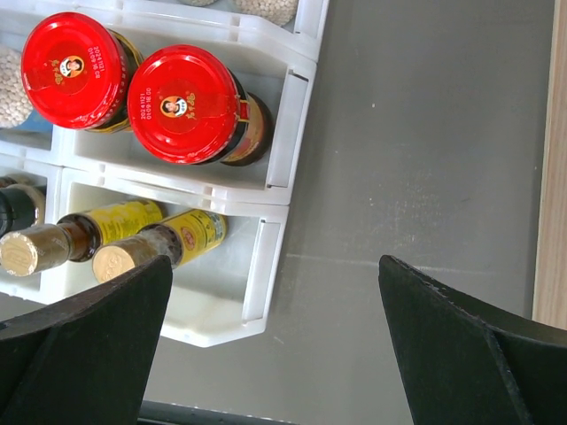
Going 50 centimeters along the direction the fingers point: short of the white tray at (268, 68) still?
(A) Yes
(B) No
(B) No
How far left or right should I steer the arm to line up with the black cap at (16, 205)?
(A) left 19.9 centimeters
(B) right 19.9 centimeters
(A) left 19.9 centimeters
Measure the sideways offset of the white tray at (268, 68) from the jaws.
Left 0.8 centimeters
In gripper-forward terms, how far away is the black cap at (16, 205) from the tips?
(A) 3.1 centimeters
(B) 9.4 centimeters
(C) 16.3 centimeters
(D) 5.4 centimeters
(B) 9.4 centimeters
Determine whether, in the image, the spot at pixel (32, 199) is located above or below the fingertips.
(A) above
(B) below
(A) above
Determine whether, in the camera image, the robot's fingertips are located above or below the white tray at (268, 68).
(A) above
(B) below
(B) below
